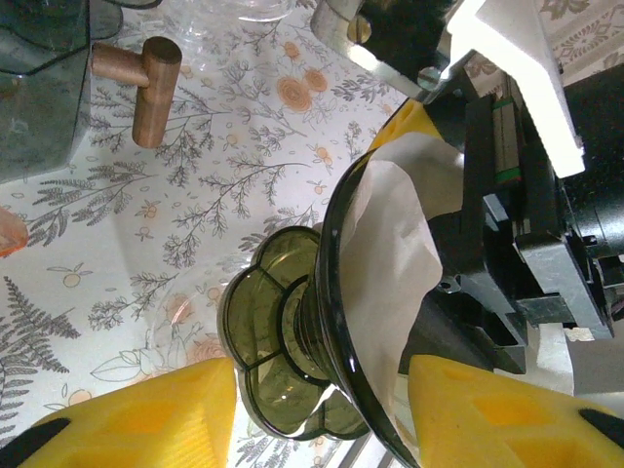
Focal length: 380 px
<question>I need to know if the dripper near 283,331 is closer than 0.39 metres to the camera.
1: No 2: Yes</question>
<answer>2</answer>
<question>Tell me the distance from the viewpoint to the spot at pixel 562,193.
1: 0.06 metres 2: 0.10 metres</question>
<answer>2</answer>
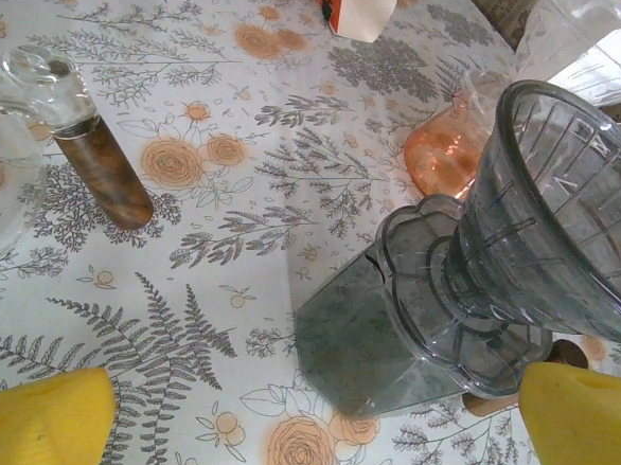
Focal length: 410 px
<question>I need to know if the spot at pixel 74,164 is closer than 0.3 metres to the camera.
1: No 2: Yes</question>
<answer>2</answer>
<question>Tell me the distance from the viewpoint to the wooden handle near 104,175.
1: 0.82 metres 2: 0.38 metres 3: 0.18 metres 4: 1.76 metres</question>
<answer>3</answer>
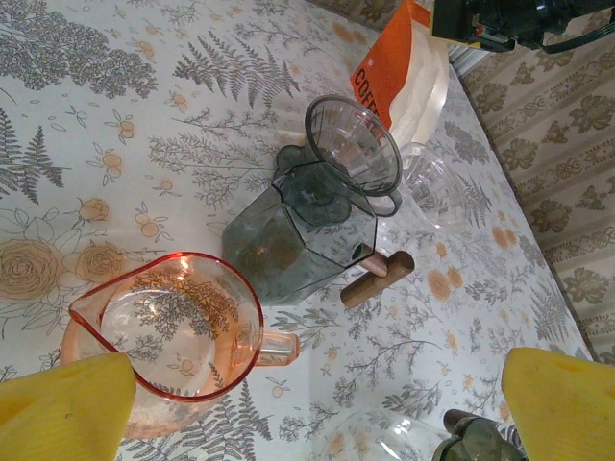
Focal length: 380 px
<question>I need to know if the short wooden handle near 377,279 is closer than 0.7 metres to the camera.
1: No 2: Yes</question>
<answer>2</answer>
<question>Tell me the distance from the viewpoint to the spot at pixel 194,235.
1: 0.30 metres 2: 0.18 metres 3: 0.49 metres</question>
<answer>1</answer>
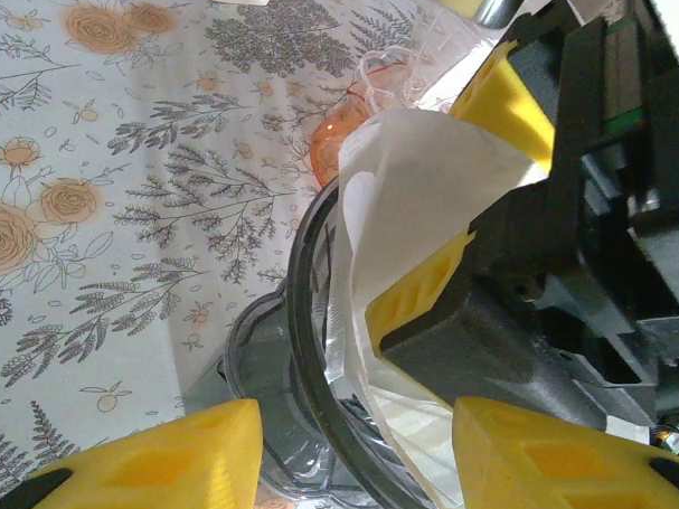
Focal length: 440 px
<question>I need to know if the tilted dripper near 267,368 is closer than 0.4 metres to the camera.
1: Yes 2: No</question>
<answer>1</answer>
<question>Tell me the distance from the viewpoint to the spot at pixel 534,267.
1: 0.02 metres 2: 0.04 metres 3: 0.07 metres 4: 0.12 metres</question>
<answer>3</answer>
